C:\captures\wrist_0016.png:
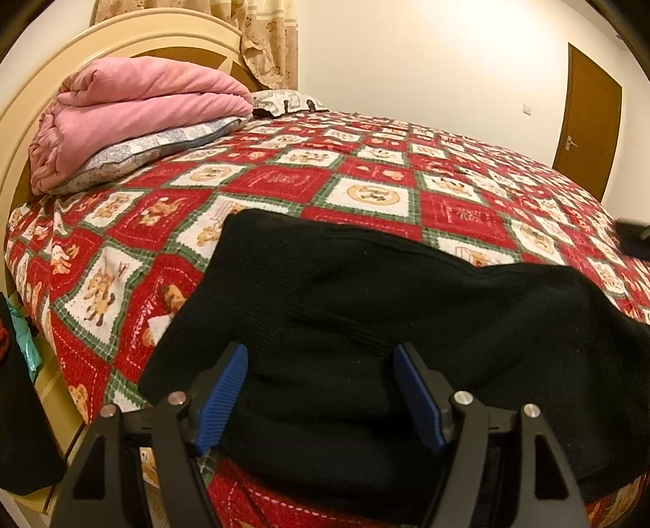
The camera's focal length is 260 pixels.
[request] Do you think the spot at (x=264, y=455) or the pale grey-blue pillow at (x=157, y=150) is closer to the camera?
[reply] the spot at (x=264, y=455)
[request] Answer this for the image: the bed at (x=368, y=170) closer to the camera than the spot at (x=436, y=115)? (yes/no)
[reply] yes
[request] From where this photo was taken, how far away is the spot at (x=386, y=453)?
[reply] about 7.7 cm
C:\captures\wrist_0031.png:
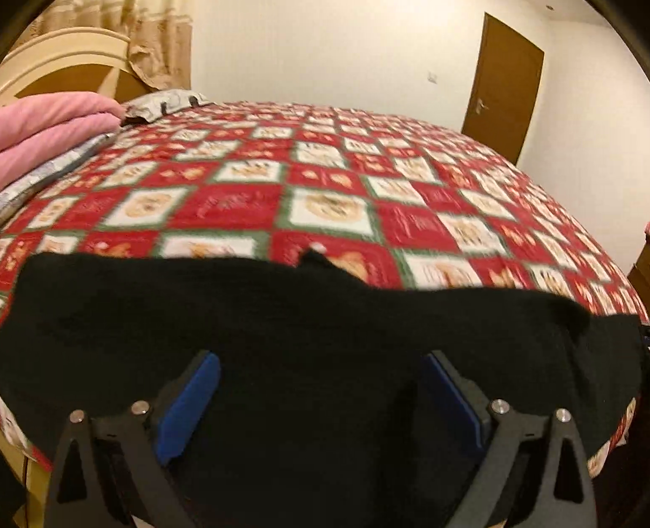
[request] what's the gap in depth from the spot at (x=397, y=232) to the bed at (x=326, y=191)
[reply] about 4.3 cm
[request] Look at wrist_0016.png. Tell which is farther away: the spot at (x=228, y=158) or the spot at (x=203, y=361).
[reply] the spot at (x=228, y=158)
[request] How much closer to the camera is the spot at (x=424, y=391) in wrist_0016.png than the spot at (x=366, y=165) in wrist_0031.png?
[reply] 32.4 cm
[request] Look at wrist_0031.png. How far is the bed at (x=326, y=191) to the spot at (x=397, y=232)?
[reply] about 9.3 cm
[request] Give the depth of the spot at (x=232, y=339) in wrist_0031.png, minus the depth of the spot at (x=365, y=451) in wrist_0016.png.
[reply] 3.2 cm
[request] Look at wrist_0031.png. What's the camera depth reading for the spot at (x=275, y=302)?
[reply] about 12.6 cm
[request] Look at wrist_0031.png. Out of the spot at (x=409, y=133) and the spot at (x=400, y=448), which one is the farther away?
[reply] the spot at (x=409, y=133)
